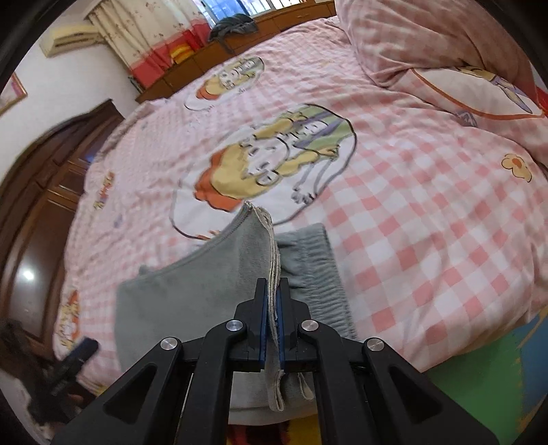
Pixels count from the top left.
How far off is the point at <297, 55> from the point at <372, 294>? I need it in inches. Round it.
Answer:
30 in
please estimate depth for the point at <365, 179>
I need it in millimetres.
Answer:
205 mm
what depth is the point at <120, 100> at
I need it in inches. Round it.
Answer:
56 in
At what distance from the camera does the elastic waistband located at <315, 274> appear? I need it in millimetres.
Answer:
152 mm
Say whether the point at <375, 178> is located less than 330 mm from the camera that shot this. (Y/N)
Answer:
Y
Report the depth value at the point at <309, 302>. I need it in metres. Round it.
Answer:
0.14 m
